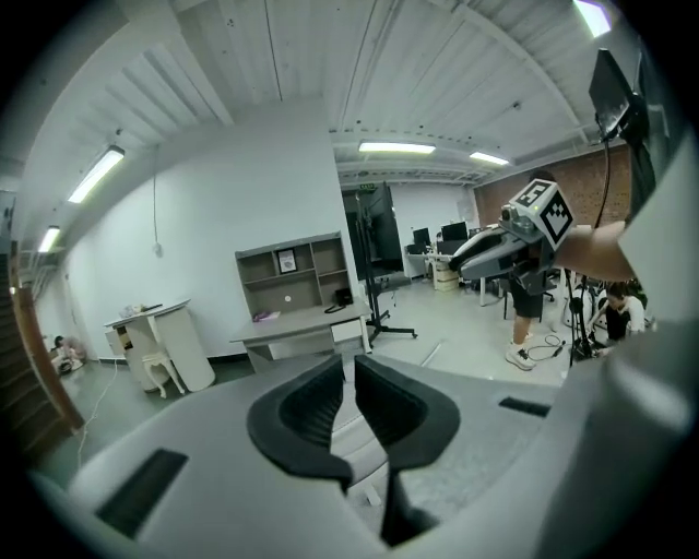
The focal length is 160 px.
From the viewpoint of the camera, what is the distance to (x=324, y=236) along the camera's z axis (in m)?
1.34

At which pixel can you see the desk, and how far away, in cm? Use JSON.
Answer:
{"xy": [294, 324], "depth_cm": 110.3}

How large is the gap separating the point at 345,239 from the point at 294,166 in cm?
81.2

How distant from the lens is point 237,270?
1199mm

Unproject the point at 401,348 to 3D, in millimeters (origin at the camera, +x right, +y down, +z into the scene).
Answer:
(601, 771, 1652)

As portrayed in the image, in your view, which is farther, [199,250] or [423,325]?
[423,325]

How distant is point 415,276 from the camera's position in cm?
416.4

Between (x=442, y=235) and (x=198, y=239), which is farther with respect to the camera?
(x=442, y=235)

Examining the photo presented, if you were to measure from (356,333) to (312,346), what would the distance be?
54.5 cm

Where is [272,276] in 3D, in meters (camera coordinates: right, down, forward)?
(-0.640, -0.010, 1.364)

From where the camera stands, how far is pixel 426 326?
1.94 m

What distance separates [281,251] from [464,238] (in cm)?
259.6

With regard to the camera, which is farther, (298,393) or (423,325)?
(423,325)

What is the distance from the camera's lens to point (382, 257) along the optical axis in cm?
170.4

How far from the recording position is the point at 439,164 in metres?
2.90

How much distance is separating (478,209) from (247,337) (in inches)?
238.85

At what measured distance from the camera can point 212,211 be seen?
119.7cm

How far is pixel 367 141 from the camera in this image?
66.28 inches

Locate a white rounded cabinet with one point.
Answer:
(164, 351)
